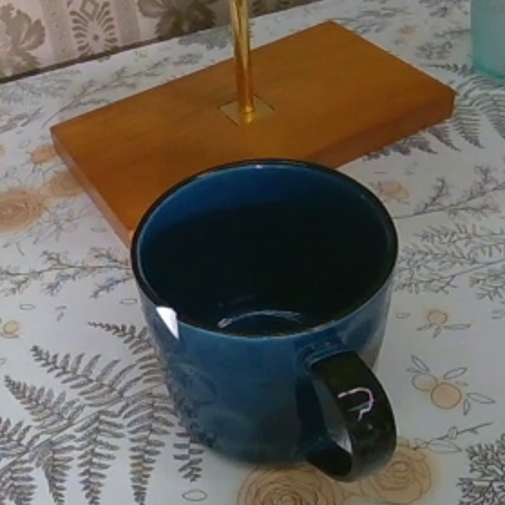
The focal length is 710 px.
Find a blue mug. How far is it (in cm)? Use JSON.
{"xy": [265, 259], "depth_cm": 29.4}
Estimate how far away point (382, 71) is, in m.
0.429
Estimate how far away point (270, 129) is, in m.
0.403
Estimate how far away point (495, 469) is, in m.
0.261
